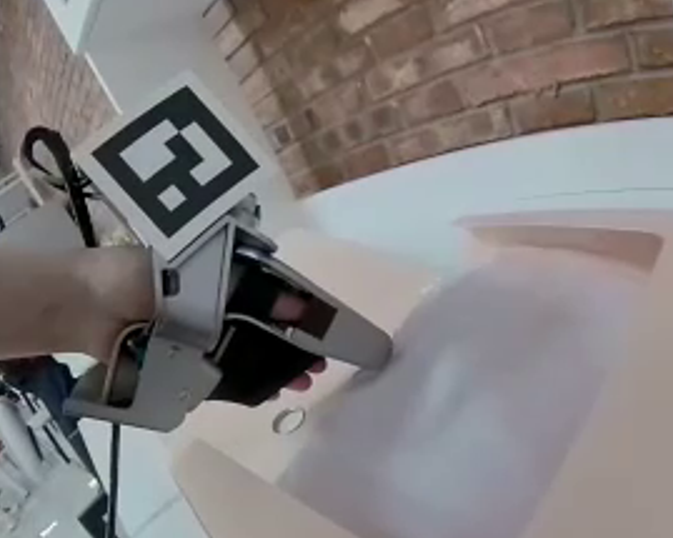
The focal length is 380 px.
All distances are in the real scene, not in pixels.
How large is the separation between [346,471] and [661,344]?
0.573ft

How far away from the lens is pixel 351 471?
0.197 metres

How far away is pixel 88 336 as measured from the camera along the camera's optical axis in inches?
7.01

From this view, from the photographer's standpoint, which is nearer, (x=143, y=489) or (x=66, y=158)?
(x=66, y=158)

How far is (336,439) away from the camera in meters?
0.228

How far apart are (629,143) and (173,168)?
1.539 ft

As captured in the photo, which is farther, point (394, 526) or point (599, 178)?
point (599, 178)

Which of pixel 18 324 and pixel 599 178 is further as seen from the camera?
pixel 599 178

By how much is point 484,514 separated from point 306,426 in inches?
5.85

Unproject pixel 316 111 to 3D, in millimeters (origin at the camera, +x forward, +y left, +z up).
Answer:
(777, 40, 316)

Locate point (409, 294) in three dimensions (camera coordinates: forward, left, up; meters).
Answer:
(0.375, -0.072, -0.023)

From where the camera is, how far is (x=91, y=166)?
0.150m

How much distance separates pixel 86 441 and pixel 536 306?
0.553 m

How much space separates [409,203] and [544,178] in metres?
0.225

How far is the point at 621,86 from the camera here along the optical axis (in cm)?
42.2

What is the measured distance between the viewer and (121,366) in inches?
6.76

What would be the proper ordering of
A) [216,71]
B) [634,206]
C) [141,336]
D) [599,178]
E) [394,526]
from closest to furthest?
[394,526] < [141,336] < [634,206] < [599,178] < [216,71]

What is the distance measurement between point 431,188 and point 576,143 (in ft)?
0.745

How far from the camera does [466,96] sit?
0.573 m

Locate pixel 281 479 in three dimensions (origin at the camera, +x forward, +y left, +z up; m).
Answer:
(0.219, 0.038, -0.135)

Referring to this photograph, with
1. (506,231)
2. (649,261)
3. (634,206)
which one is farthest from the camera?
(634,206)

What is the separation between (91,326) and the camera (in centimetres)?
17.7

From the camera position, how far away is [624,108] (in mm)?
431
